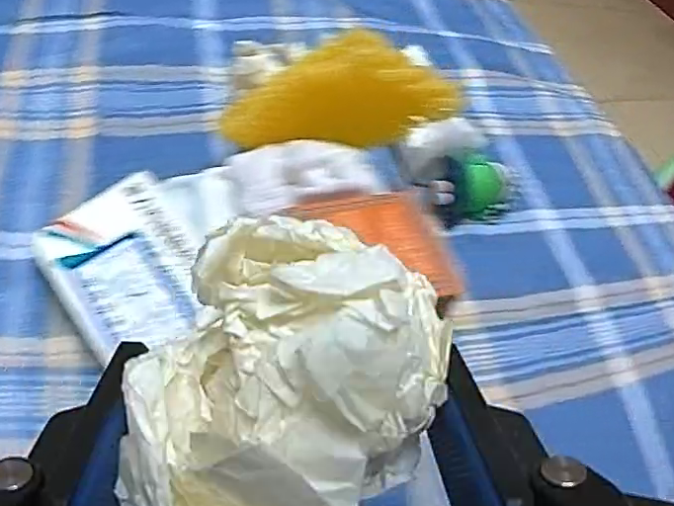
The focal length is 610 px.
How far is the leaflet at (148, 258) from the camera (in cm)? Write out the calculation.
Physical size ~ 5.0 cm
Opposite edges: (67, 309), (194, 230)
Apparent size = sqrt((194 - 67)**2 + (309 - 230)**2) = 150 px
Distance from the camera = focal length * physical size / apparent size = 610 * 5.0 / 150 = 20.3 cm
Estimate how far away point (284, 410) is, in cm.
8.3
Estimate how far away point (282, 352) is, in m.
0.086
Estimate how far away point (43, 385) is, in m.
0.181
